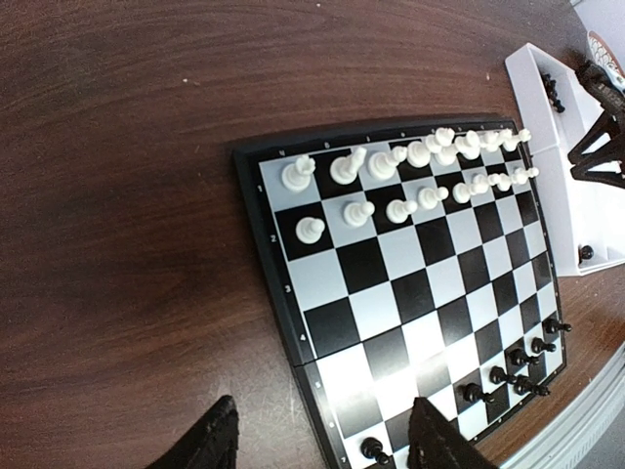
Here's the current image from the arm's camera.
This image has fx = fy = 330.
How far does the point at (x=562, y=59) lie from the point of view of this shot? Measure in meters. Approx. 0.387 meters
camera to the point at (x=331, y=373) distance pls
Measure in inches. Approx. 7.9 inches
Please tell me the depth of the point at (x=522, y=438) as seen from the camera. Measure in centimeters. Approx. 27.3 centimeters
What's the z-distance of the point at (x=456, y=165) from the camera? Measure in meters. Approx. 0.248 meters
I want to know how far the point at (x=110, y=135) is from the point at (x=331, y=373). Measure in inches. Approx. 8.6 inches
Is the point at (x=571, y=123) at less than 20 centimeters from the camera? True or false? False
